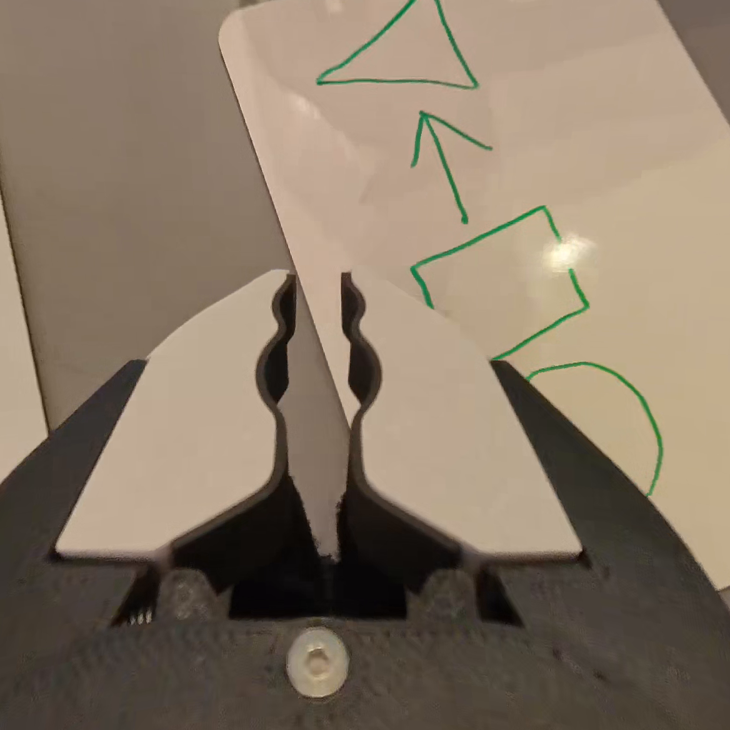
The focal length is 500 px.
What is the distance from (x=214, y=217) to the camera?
220 mm

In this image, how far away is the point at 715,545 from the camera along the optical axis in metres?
0.229

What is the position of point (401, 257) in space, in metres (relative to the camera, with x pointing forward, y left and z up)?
(0.229, -0.015, 0.051)

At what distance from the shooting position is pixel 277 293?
0.111m

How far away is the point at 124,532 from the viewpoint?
64 mm

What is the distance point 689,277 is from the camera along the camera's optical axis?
246mm

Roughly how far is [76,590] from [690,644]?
0.068 meters

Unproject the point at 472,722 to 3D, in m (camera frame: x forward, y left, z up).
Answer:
(0.050, -0.009, -0.032)

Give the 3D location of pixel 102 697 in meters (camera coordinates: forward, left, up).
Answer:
(0.048, 0.025, -0.030)

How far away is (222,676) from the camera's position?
1.97 inches

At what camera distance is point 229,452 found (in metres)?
0.075

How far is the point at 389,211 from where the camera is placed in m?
0.231

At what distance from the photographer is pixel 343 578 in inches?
8.19
